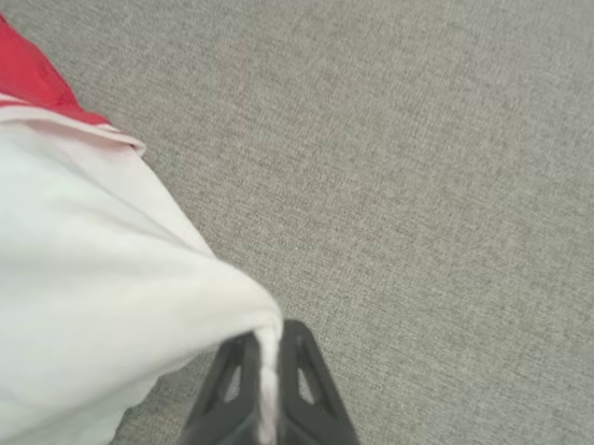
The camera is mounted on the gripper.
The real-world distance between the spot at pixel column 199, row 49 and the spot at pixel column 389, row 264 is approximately 11 centimetres.
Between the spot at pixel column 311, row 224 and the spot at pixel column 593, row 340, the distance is 11 centimetres.
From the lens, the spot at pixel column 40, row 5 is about 20 centimetres away.
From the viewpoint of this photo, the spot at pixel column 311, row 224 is 19 centimetres away.
